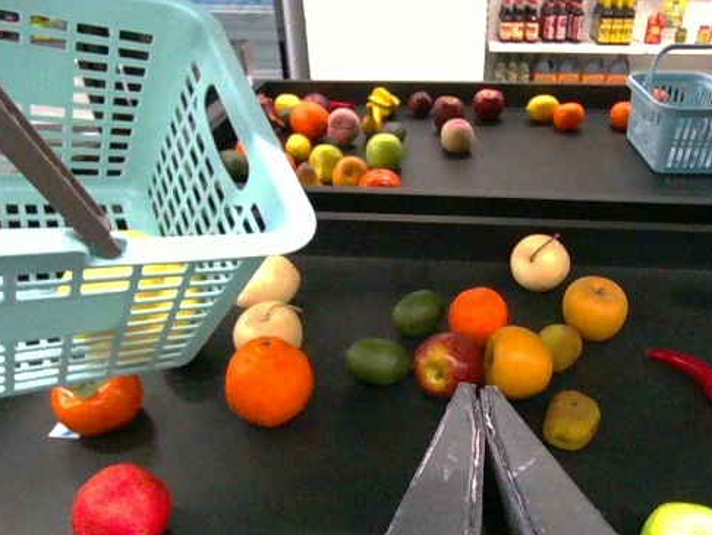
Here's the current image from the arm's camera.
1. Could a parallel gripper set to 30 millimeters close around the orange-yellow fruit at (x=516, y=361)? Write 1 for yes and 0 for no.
0
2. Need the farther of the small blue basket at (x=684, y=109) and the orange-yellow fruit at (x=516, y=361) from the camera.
the small blue basket
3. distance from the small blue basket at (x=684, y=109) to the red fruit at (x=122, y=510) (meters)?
1.320 meters
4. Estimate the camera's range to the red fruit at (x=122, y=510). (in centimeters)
49.9 centimeters
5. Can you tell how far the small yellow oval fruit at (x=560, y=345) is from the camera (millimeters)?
739 millimeters
